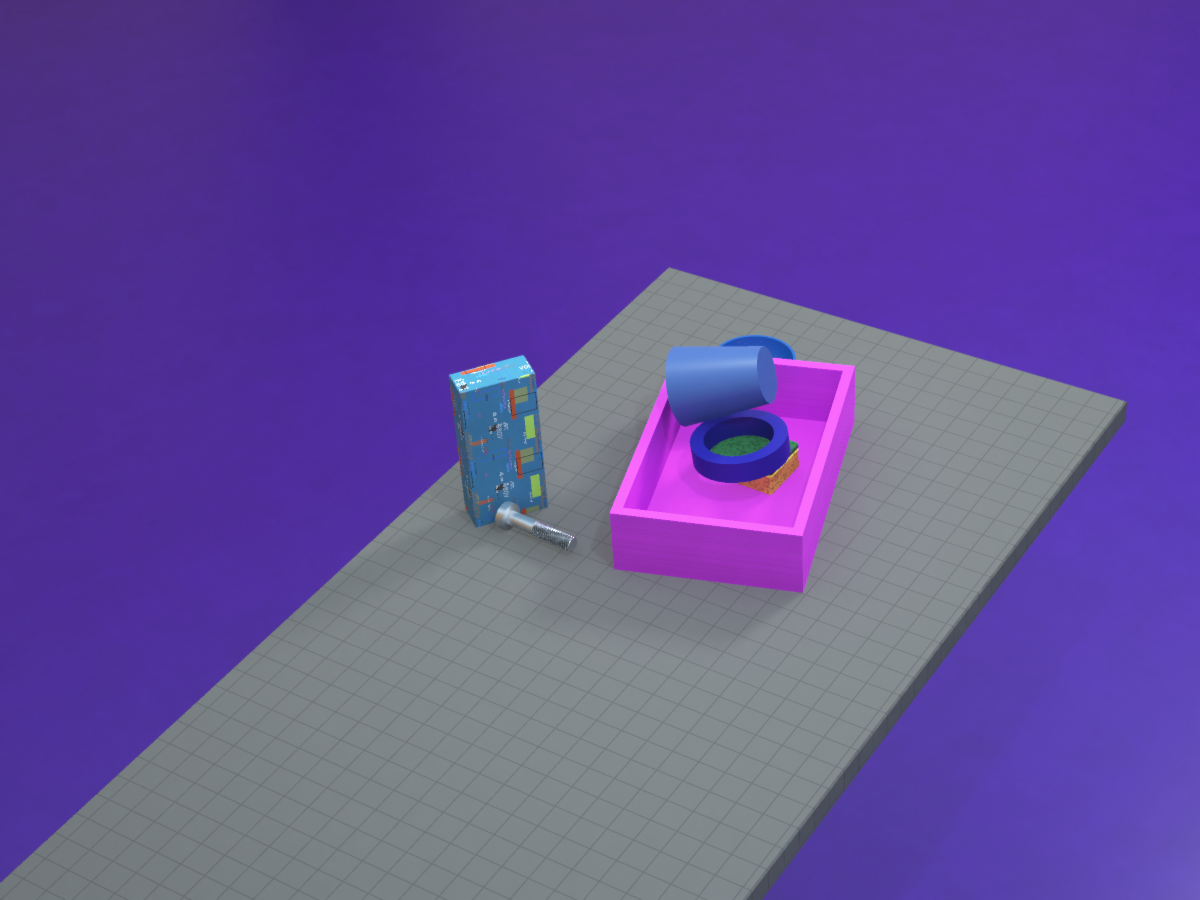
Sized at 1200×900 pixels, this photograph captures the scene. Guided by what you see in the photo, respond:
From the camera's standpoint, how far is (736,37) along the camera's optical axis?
4731 millimetres

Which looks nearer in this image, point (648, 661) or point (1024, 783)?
point (648, 661)

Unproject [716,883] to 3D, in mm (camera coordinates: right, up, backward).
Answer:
(104, -386, -2094)

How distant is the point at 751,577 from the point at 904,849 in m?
0.699

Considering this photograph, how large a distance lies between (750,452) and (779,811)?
1.641 ft

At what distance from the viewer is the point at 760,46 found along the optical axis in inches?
184.79

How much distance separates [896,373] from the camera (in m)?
2.698

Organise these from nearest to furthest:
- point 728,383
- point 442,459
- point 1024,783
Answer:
point 728,383 → point 1024,783 → point 442,459

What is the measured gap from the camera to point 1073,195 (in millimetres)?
4171

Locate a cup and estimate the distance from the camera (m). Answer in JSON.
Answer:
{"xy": [718, 381], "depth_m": 2.489}

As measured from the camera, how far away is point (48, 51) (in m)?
4.872

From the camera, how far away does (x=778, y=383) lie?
2.613 meters

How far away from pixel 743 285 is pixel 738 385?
60.60 inches

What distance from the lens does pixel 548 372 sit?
3.836m

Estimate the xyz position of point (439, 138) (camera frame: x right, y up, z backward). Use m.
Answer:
(-0.306, 0.593, -4.477)

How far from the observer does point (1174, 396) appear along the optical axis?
3677 mm

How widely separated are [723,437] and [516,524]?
9.75 inches

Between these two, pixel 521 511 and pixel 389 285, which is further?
pixel 389 285
